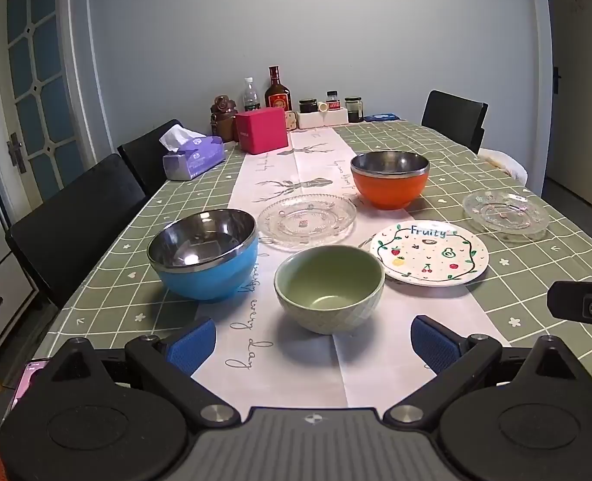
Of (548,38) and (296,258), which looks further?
(548,38)

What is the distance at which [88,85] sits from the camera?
110.5cm

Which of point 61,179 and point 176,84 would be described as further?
point 61,179

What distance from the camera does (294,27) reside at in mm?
1067

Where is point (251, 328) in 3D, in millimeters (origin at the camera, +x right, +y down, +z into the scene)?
(-45, 88, 317)

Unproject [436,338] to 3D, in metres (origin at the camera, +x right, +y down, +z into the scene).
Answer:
(0.056, 0.040, 0.117)

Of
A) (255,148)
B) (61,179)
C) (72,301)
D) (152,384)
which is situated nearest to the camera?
(152,384)

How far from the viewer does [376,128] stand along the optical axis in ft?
3.473

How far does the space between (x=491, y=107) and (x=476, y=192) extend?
3.568ft

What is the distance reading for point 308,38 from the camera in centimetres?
109.0

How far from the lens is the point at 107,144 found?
49.36 inches

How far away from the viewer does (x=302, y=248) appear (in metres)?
0.437

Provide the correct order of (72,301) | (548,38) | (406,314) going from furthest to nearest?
(548,38) → (72,301) → (406,314)

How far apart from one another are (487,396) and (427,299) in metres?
0.278

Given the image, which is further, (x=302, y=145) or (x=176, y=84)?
(x=176, y=84)

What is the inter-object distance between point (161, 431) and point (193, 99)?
1.345m

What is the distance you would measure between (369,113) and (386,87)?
0.458 feet

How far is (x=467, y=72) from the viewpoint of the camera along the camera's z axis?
115.1 centimetres

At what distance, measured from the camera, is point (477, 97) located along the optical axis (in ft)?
3.954

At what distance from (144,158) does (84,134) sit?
0.738 metres

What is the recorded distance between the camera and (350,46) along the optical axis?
111.0 cm

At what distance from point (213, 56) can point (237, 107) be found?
24.0 cm

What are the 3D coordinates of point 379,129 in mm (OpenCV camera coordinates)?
(288, -389, 1053)
